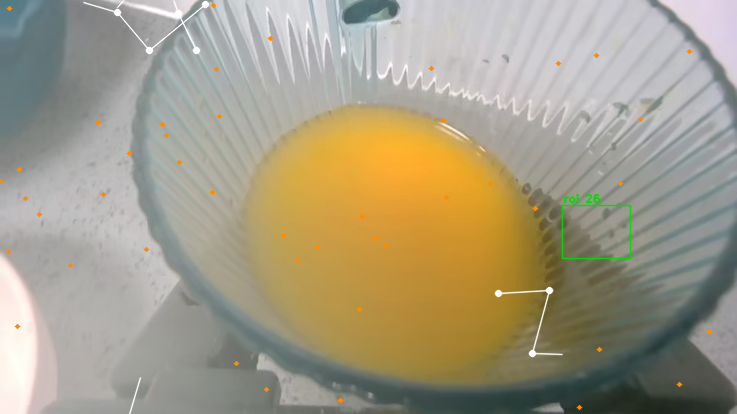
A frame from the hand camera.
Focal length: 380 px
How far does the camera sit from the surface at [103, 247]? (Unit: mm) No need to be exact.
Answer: 212 millimeters.
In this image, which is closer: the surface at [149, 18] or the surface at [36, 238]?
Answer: The surface at [36, 238].
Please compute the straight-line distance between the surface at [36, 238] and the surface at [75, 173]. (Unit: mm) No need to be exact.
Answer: 48 millimeters.
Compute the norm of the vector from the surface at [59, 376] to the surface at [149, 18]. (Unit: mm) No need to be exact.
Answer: 300 millimeters.
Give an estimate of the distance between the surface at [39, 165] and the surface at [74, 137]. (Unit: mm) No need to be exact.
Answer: 28 millimeters.
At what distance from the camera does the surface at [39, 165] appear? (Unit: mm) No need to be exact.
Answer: 230 millimeters.
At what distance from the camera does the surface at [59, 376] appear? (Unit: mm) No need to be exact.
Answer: 174 millimeters.
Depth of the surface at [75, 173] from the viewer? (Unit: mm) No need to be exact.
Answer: 233 millimeters.
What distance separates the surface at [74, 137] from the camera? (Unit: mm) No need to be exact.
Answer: 247 millimeters.
